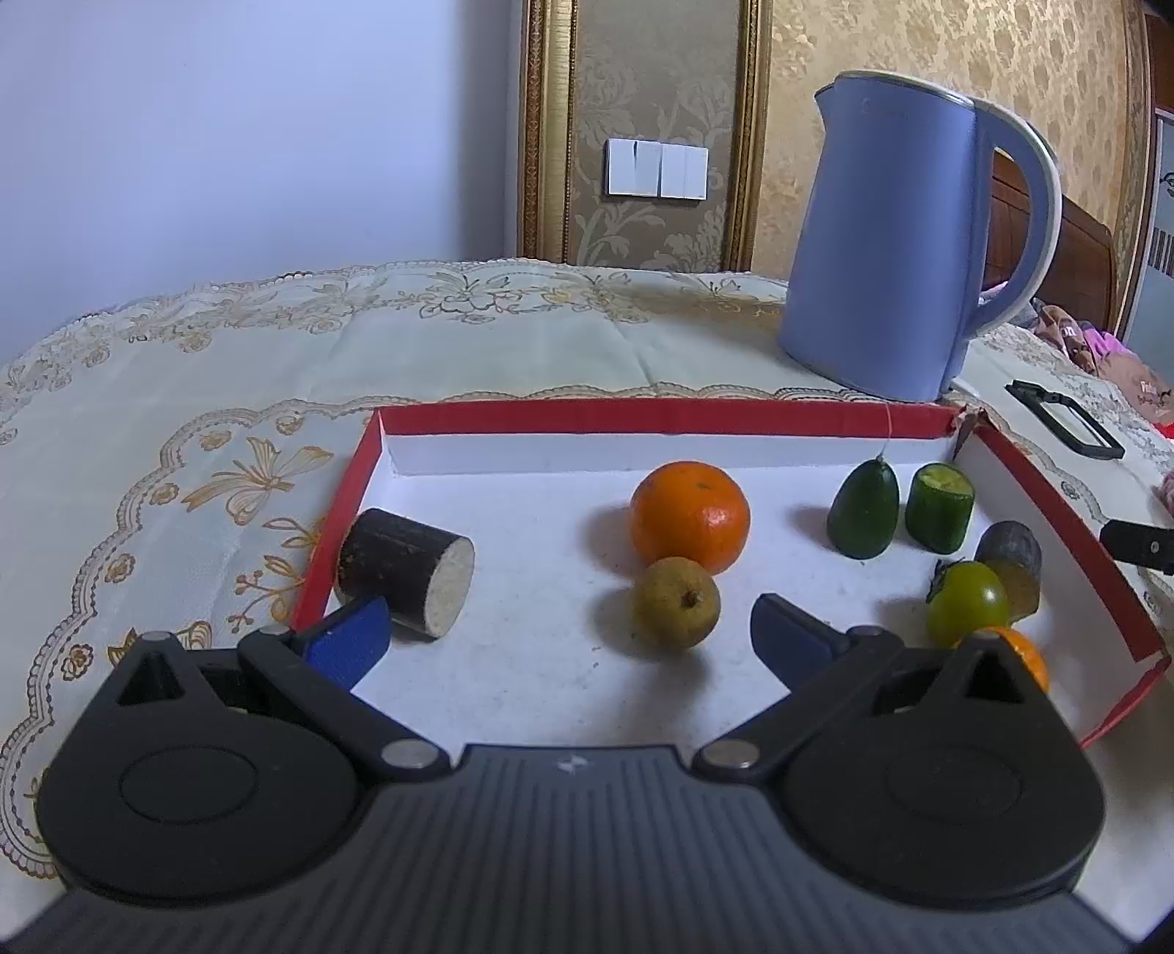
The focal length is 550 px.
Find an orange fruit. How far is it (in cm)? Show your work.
Position in the image: (690, 511)
Edge pixels: (630, 507), (749, 523)
Apparent size = sqrt((749 - 630)**2 + (523 - 507)**2) = 120 px
Actual size ~ 4.2 cm
Distance from the camera = focal length * actual size / apparent size = 550 * 4.2 / 120 = 19.2 cm
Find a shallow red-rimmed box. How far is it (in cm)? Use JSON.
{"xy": [540, 660], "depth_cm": 16.3}
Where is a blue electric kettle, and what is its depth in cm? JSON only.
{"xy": [882, 312], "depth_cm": 31.5}
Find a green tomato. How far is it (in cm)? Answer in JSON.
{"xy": [968, 601], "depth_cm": 14.9}
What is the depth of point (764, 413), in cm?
24.3
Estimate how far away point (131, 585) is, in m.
0.17
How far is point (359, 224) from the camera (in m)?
0.75
